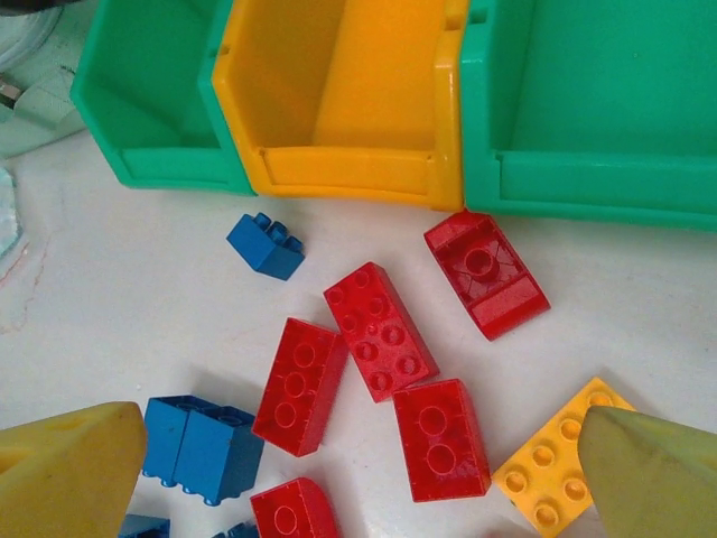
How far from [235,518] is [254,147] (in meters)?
0.210

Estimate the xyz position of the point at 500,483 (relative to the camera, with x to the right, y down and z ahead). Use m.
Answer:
(0.062, 0.093, 0.189)

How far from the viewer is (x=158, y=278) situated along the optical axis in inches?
12.50

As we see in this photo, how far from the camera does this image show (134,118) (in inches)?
11.80

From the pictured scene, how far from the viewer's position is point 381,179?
0.700 ft

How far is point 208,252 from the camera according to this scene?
0.302 m

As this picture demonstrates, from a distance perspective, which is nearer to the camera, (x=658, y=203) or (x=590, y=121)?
(x=658, y=203)

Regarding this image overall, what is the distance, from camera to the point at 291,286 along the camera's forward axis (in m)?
0.267

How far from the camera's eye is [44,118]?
0.356m

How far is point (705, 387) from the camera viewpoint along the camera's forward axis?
174 millimetres

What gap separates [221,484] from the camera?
0.740 ft

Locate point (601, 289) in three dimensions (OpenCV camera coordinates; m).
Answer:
(0.110, 0.009, 0.197)

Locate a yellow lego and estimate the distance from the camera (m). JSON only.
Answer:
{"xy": [549, 471], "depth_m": 0.183}

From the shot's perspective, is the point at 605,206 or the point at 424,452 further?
the point at 424,452

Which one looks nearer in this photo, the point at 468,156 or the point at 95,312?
the point at 468,156

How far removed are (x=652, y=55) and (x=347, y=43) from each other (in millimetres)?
171

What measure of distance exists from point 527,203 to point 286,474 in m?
0.190

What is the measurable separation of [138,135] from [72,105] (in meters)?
0.100
